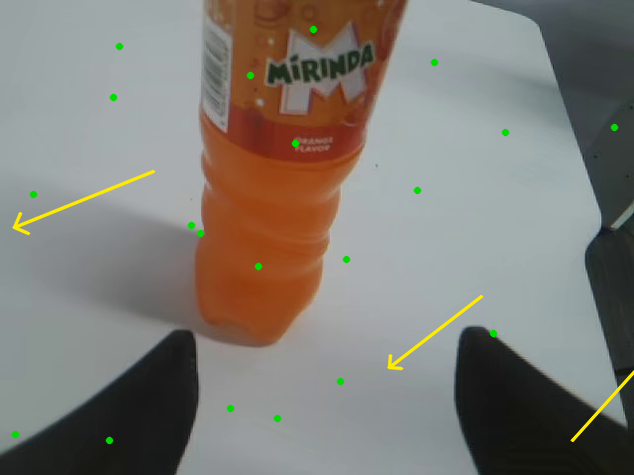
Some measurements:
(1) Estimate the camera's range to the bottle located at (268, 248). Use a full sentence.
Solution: Looking through the camera, the bottle located at (268, 248) is about 188 millimeters away.
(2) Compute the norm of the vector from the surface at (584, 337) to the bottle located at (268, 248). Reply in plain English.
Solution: Straight-line distance, the surface at (584, 337) to the bottle located at (268, 248): 202 millimeters.
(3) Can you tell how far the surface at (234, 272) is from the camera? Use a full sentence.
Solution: Along the camera's viewing axis, the surface at (234, 272) is 202 millimeters out.
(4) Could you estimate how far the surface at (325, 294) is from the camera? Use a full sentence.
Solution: The surface at (325, 294) lies at roughly 264 millimeters from the camera.
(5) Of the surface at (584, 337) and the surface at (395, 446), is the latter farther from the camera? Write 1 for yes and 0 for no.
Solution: 0
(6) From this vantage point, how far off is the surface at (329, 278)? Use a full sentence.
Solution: Relative to the camera, the surface at (329, 278) sits at a depth of 272 millimeters.
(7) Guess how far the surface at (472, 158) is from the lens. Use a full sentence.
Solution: In camera coordinates, the surface at (472, 158) has a depth of 379 millimeters.
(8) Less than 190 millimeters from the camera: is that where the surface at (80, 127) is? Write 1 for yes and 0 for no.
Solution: 0
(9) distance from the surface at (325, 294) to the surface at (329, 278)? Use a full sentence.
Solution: The segment joining the surface at (325, 294) and the surface at (329, 278) has a length of 11 millimeters.
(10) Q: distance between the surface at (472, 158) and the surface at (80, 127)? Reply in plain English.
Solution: Straight-line distance, the surface at (472, 158) to the surface at (80, 127): 280 millimeters.
